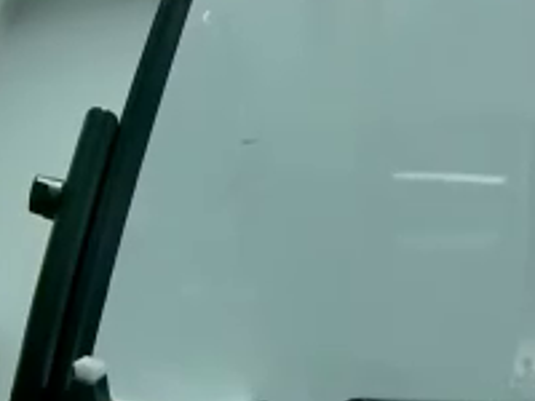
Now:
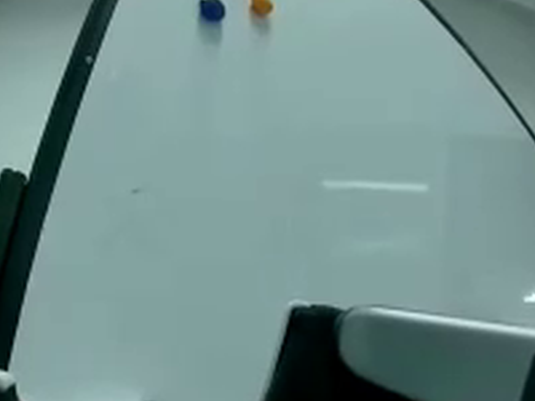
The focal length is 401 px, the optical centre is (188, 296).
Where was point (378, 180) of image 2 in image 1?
[497, 150]
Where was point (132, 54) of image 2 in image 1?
out of view
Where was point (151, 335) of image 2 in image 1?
[261, 318]
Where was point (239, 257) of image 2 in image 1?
[360, 229]
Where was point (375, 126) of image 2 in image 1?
[490, 91]
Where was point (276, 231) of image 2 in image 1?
[399, 200]
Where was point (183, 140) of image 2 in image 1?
[295, 89]
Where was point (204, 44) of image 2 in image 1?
out of view
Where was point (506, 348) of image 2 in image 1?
moved
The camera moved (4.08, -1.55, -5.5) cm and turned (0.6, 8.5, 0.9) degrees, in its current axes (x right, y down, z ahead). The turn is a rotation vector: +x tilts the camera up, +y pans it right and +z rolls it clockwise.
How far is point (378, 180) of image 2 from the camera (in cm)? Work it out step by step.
Same point in image 1: (497, 150)
Lens distortion: too large to triangulate
Depth by eye ~ 47.0 cm
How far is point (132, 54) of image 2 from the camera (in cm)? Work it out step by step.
Same point in image 1: out of view, so can't triangulate
Depth by eye ~ 32.4 cm
